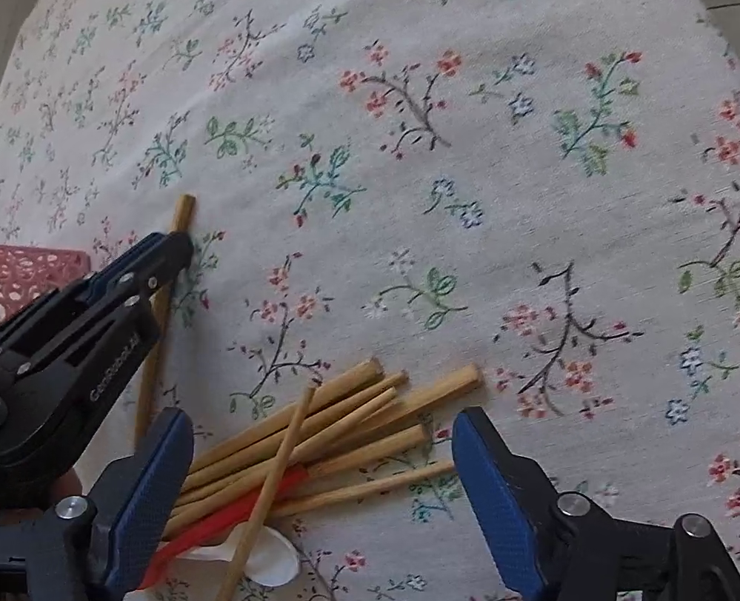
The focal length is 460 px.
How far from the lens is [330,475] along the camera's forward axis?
190mm

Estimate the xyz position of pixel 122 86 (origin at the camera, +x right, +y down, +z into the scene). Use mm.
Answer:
(-177, -158, 269)

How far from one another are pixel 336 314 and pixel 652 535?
0.15m

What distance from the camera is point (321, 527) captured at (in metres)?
0.19

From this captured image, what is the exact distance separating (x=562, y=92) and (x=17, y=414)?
224mm

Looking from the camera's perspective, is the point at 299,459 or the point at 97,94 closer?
the point at 299,459

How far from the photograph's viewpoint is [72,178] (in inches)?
11.52

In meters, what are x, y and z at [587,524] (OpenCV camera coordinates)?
(0.042, 0.042, 0.072)

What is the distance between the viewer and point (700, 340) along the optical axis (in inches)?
5.06

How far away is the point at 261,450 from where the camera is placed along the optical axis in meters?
0.20

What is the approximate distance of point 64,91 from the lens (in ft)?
1.02

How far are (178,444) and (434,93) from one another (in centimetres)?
15.6

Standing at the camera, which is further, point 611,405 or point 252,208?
point 252,208

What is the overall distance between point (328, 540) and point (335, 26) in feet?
0.80

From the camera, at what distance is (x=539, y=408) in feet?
0.51

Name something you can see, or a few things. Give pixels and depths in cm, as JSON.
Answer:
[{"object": "pink perforated basket", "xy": [21, 271], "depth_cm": 21.9}, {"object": "white spoon", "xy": [277, 559], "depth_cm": 19.8}, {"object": "red utensil", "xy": [222, 524], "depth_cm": 19.5}]

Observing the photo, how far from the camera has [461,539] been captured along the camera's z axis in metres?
0.17
